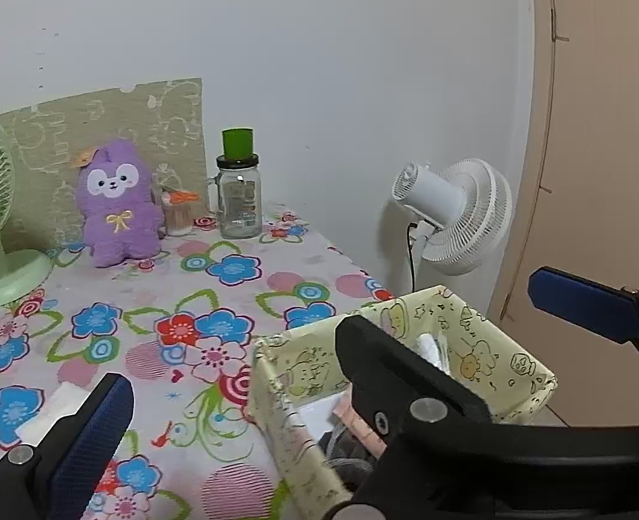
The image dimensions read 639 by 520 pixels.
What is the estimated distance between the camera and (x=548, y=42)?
0.868 m

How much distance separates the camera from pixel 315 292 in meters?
0.503

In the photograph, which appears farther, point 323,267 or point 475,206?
point 475,206

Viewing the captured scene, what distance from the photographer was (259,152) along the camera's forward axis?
0.736 metres

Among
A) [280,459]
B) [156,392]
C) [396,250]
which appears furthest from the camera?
[396,250]

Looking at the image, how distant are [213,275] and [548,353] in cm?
121.4

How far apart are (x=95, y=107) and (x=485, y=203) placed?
2.612ft

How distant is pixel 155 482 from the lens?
242 mm

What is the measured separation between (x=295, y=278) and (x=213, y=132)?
35.1cm

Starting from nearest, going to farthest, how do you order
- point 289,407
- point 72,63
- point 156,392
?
point 289,407
point 156,392
point 72,63

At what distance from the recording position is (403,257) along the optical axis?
1076mm

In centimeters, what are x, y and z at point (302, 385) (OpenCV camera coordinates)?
(-1.3, 10.5, 30.1)

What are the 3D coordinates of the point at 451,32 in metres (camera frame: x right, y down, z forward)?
(0.368, -0.600, 0.815)

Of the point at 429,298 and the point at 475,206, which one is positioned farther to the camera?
the point at 475,206

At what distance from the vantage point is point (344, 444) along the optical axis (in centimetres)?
25.2

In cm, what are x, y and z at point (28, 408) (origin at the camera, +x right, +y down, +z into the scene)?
(-29.7, 15.4, 27.5)

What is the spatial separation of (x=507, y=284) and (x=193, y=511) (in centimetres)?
134.5

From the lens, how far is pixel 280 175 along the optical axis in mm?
782

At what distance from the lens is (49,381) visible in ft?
1.032

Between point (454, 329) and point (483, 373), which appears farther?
point (454, 329)

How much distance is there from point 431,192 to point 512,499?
30.79 inches

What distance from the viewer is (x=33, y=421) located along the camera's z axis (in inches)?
9.59

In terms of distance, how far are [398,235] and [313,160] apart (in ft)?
1.163
